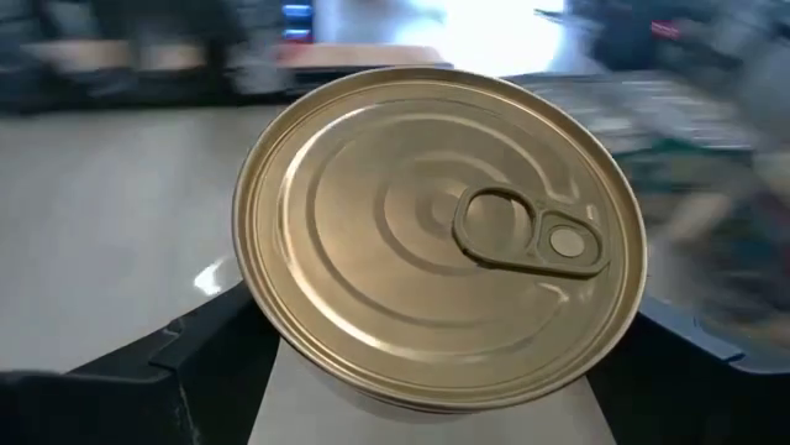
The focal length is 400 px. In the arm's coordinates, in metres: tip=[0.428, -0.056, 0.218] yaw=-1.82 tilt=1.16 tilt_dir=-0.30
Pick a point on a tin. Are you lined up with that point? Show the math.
Tin: at (440, 229)
Where the gripper would land if lowered straight down: (433, 291)
Offset right in the image: about -0.004 m
Offset up in the image: about -0.004 m
Image right, in the arm's axes = (cos(yaw), sin(yaw)) = (cos(-1.82), sin(-1.82)) = (-0.247, -0.969)
Image up, in the arm's axes = (-sin(yaw), cos(yaw)) = (0.969, -0.247)
Move = offset right * image right + offset up * image up = -0.004 * (-0.247, -0.969) + (-0.004) * (0.969, -0.247) = (-0.003, 0.005) m
Goal = tip + move = (0.428, -0.056) + (-0.003, 0.005) = (0.425, -0.051) m
Length of the move = sqrt((-0.003)^2 + 0.005^2) = 0.006 m
Lined up (within 0.02 m)? 0.006 < 0.02, so yes
